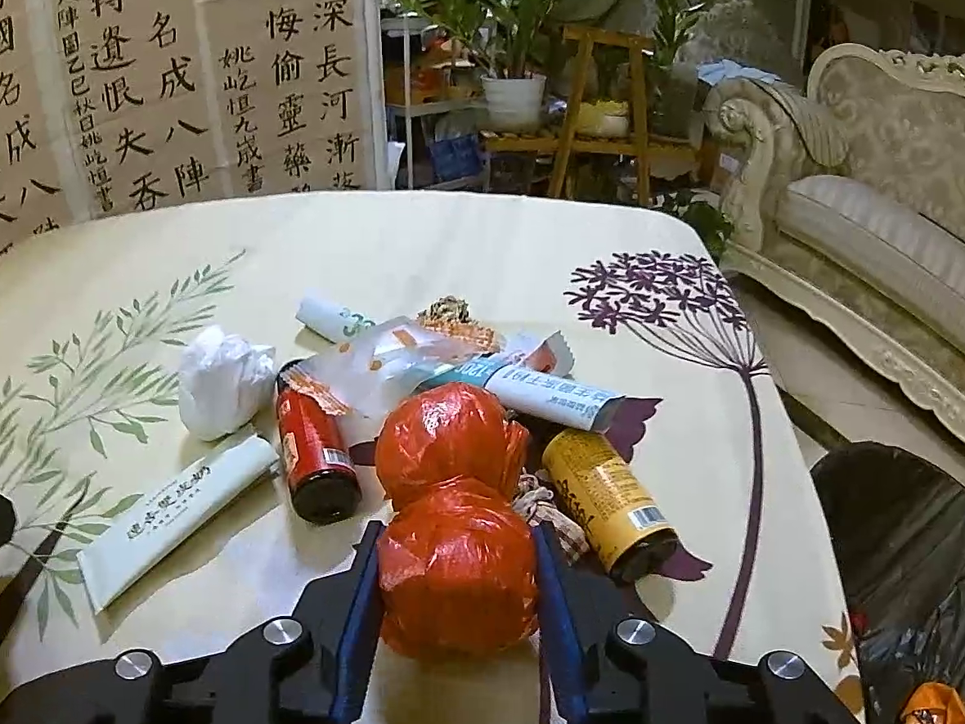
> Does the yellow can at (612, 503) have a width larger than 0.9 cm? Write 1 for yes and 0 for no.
1
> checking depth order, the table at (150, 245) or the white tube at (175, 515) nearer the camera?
The white tube is in front.
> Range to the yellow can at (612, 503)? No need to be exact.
14 cm or so.
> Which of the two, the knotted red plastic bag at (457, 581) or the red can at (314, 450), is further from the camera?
The red can is more distant.
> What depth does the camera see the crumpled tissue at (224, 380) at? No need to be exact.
17 cm or so.
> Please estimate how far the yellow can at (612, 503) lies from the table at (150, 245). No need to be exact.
Close to 41 cm.
